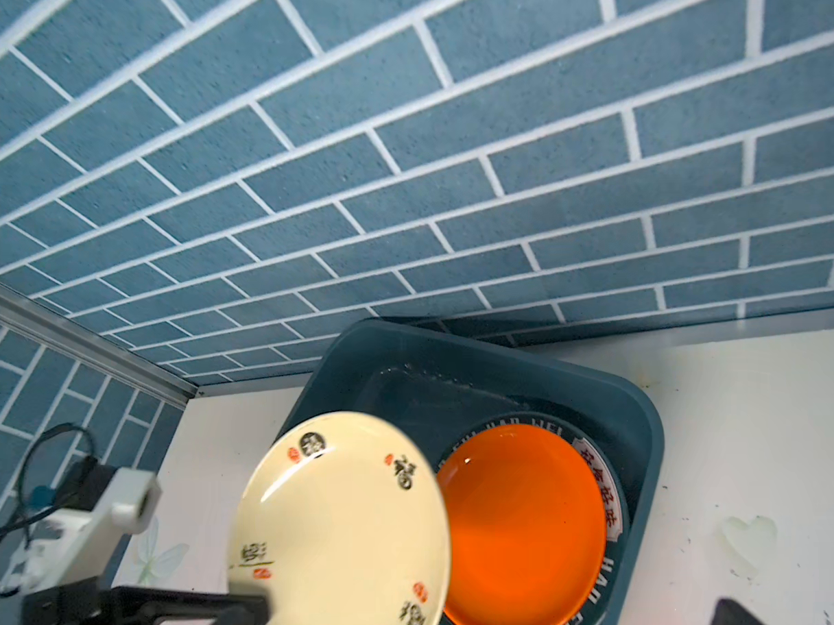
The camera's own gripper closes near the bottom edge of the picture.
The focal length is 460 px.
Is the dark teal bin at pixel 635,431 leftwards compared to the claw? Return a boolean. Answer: False
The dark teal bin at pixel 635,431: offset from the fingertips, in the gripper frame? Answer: 12.3 cm right, 11.3 cm down and 22.7 cm forward
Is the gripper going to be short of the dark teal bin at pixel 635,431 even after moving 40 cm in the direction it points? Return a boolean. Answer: False
